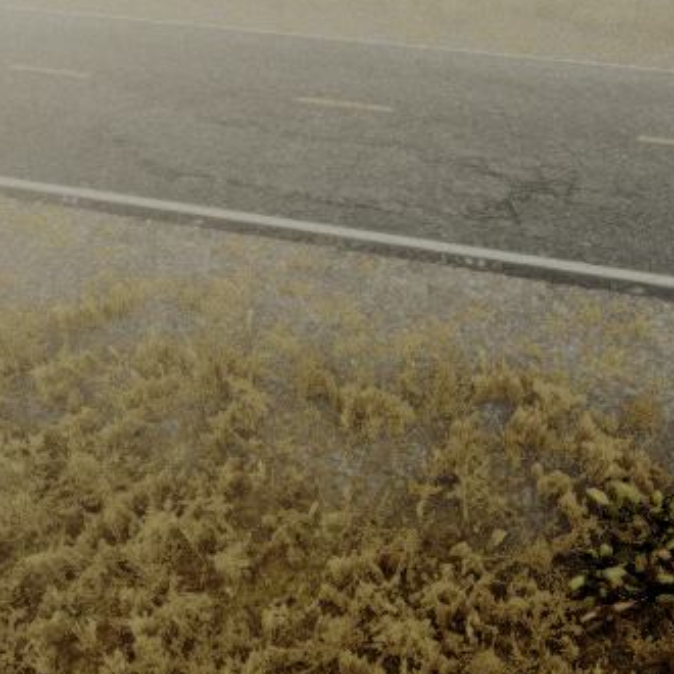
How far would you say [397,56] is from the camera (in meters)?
13.2

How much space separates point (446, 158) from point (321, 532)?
630cm

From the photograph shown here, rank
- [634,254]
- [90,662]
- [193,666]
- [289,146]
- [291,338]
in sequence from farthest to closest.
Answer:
[289,146], [634,254], [291,338], [90,662], [193,666]

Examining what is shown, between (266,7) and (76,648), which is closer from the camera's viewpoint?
(76,648)

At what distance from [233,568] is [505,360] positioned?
3.55 meters

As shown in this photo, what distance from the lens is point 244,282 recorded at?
321 inches

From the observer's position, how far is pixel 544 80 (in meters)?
12.2

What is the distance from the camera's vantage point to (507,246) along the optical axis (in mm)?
8366

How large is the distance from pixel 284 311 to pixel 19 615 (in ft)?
13.1

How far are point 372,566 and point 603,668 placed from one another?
1.91 metres

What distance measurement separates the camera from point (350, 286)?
26.6 ft

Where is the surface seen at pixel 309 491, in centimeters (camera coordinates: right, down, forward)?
(-24, 141, 612)

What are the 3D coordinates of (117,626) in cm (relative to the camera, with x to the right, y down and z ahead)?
(-167, 221, 523)

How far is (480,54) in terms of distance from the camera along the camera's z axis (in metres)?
13.4

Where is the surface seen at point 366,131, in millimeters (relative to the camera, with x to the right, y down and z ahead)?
(512, -3382, 10600)

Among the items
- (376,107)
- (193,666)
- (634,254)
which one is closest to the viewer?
(193,666)

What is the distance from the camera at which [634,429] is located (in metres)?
6.35

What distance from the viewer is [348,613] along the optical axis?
16.9 ft

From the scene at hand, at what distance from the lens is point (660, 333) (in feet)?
24.1

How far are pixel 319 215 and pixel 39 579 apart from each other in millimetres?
5431

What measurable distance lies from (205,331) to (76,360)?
1.38 metres

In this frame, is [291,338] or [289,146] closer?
[291,338]

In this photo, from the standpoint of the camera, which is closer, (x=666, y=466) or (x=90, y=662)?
(x=90, y=662)
